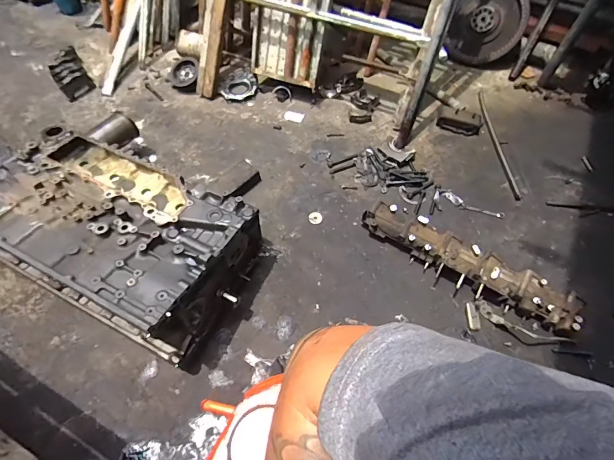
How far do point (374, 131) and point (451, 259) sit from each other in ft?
2.678

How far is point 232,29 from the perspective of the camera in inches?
83.09

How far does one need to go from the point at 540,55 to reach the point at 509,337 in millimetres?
1694

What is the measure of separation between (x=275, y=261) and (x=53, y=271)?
73.8 centimetres

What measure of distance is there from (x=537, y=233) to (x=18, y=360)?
2.069 m

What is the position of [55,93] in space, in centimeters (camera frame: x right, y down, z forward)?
(-136.8, -74.4, 192.6)

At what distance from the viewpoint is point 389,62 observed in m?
2.083

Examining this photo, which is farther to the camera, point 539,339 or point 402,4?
point 402,4

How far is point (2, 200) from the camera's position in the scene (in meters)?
1.160

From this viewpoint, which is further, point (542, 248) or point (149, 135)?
point (149, 135)

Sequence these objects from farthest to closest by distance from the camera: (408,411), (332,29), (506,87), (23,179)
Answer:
1. (332,29)
2. (506,87)
3. (23,179)
4. (408,411)

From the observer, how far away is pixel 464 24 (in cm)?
204.0

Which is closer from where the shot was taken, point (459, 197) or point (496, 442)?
point (496, 442)

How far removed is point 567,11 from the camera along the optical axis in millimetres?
1738

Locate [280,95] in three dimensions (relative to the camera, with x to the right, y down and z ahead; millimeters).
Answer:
(-143, -746, 1923)

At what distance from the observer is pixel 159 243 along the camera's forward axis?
43.81 inches

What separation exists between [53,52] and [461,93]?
2366mm

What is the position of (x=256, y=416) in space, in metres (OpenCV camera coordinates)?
(-0.042, 0.155, 0.300)

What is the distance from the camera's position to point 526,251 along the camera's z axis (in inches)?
58.43

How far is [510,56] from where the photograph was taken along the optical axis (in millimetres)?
1997

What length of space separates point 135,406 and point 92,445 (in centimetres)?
16.0

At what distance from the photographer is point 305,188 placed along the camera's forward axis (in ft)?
5.346

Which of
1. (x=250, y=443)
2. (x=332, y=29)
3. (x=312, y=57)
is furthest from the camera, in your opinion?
(x=332, y=29)
